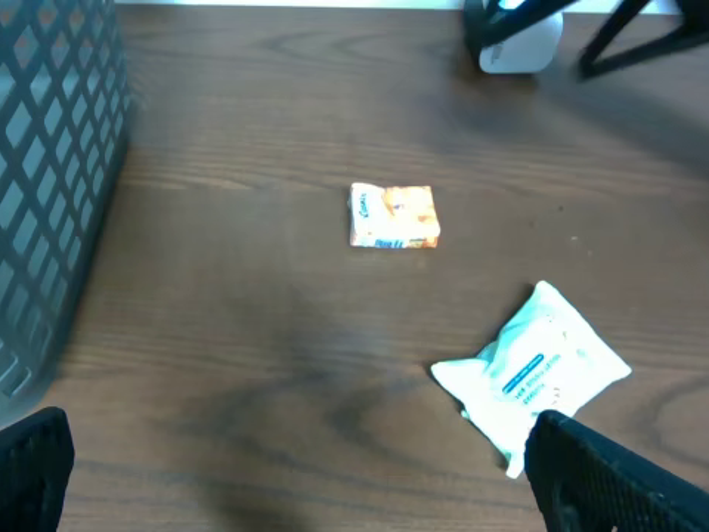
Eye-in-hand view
remaining end effector advance to the packet at (547,367): 7.6 inches
the packet at (547,367) side relative to gripper (left/right): right
